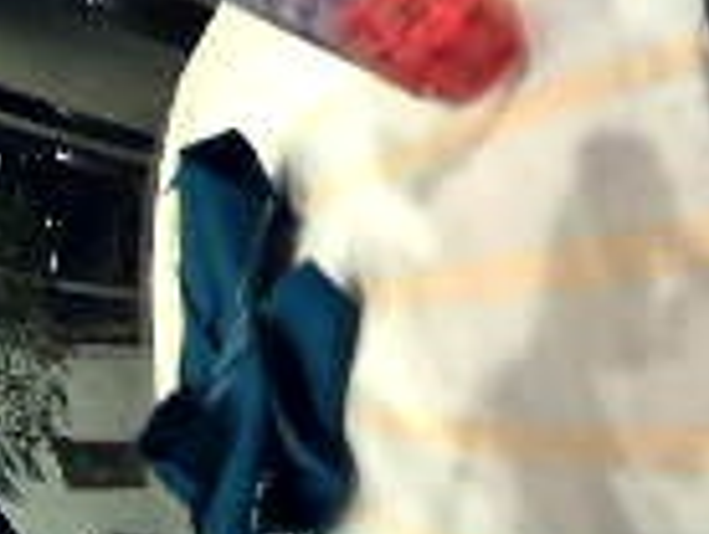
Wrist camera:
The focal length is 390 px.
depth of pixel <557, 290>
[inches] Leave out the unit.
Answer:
5
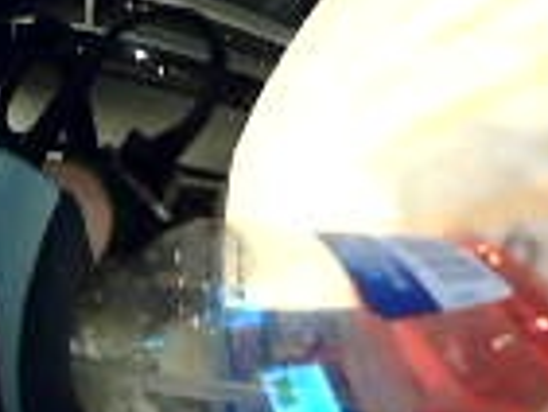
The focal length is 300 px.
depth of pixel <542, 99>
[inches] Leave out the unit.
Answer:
4
